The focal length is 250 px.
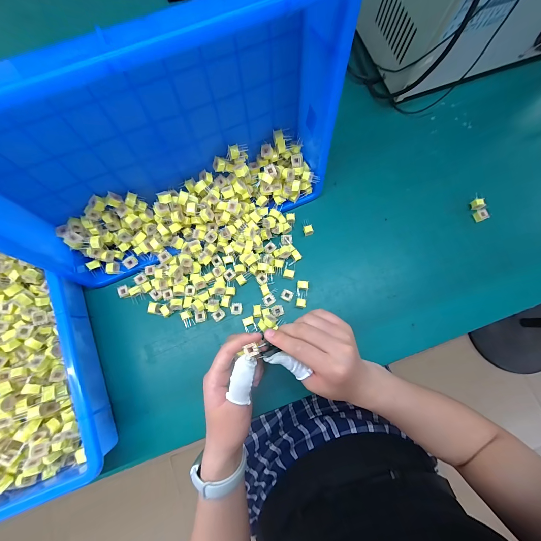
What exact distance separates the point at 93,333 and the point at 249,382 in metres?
0.242

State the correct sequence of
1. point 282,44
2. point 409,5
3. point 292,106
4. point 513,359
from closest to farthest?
point 282,44 < point 292,106 < point 409,5 < point 513,359

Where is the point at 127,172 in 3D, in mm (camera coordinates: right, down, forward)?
(-168, -115, 290)

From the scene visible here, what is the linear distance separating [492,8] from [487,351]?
114.1 centimetres

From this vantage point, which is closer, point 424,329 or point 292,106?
point 292,106

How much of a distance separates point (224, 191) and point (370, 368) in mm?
294

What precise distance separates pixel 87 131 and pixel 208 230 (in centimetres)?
16.7

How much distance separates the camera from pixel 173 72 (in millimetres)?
224

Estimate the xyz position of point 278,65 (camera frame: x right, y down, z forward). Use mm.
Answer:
(8, -213, 256)

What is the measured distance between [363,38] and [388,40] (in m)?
0.071

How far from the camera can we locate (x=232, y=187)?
1.085ft

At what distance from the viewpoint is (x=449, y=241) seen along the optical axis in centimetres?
38.7

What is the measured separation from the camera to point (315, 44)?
0.763ft

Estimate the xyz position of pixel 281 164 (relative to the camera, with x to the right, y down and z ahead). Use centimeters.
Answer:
(1.6, -15.3, 35.6)

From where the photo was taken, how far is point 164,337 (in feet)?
1.148

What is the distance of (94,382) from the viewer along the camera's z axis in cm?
31.0

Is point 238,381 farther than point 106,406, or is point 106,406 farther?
point 106,406

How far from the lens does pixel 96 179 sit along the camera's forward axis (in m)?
0.282

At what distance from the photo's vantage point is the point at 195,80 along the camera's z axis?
235mm

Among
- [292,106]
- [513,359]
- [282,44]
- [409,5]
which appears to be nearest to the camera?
[282,44]

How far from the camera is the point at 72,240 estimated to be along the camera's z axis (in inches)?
12.02

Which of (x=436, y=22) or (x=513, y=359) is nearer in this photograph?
(x=436, y=22)

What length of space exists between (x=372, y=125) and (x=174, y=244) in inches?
15.83
